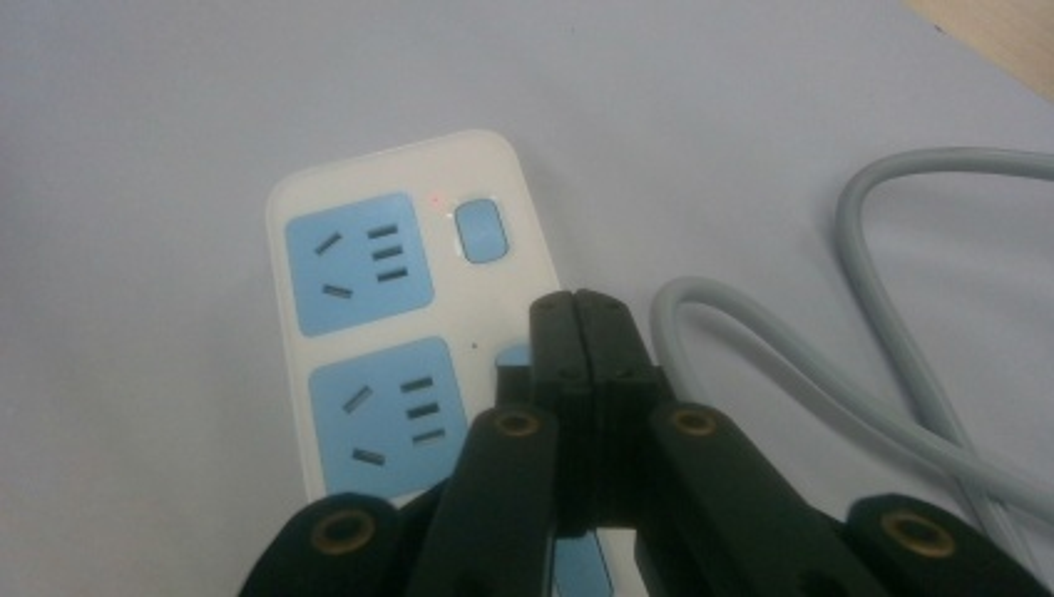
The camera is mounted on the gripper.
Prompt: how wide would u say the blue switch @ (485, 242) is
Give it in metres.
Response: about 0.011 m

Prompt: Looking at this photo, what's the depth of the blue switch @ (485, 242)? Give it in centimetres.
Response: about 14.2 cm

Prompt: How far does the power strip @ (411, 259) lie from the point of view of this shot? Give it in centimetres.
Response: about 14.0 cm

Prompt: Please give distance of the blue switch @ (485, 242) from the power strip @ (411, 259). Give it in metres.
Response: about 0.020 m

